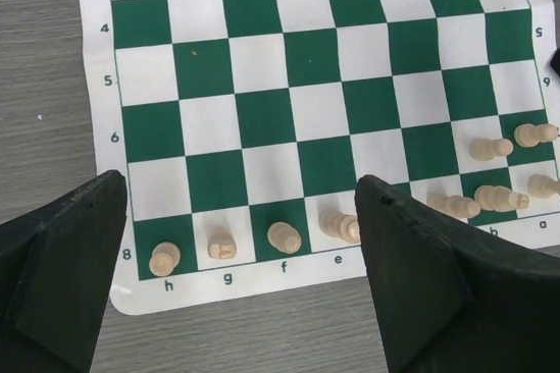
remaining stroke from the gripper tips to the small cream wooden pawn at (545, 187) = 80 millimetres
Euclidean distance to the board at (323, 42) from fingertips = 181 millimetres
lateral correction for the small cream wooden pawn at (545, 187) = Right
